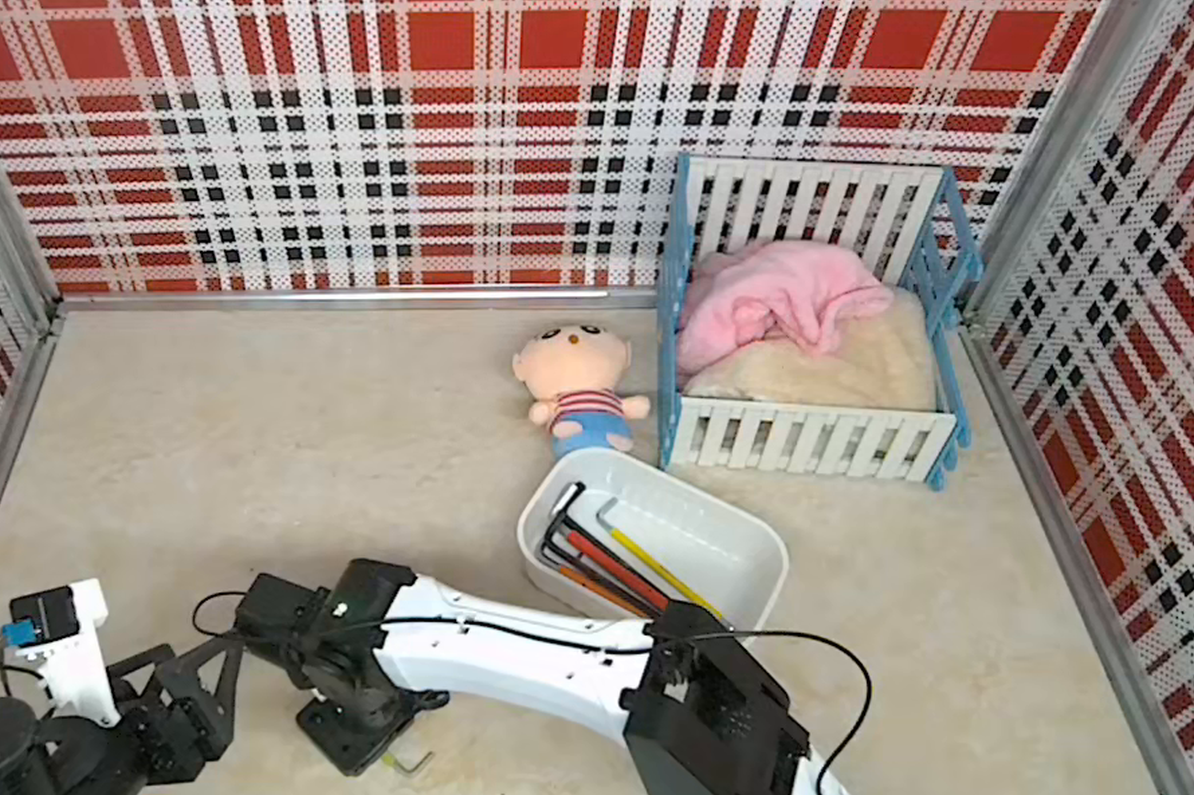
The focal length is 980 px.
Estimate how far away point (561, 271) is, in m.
1.270
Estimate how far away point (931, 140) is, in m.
1.110
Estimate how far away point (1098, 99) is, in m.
1.014
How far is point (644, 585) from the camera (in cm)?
97.2
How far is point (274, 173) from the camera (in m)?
1.156
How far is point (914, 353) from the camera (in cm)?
106.2
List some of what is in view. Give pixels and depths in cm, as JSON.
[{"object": "cream fluffy blanket", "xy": [887, 362], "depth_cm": 105.9}, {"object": "plush doll pink head", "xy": [576, 373], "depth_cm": 106.1}, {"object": "blue white toy crib", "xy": [810, 313], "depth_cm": 101.5}, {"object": "pink fleece blanket", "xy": [741, 290], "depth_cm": 100.8}]
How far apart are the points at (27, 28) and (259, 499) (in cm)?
53.3
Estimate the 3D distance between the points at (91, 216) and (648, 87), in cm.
68.0
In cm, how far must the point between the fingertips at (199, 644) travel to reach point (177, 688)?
9.1
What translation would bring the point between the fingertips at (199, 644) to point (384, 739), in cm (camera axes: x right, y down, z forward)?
12.5, 10.0, 8.9
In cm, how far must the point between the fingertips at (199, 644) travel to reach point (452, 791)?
29.1
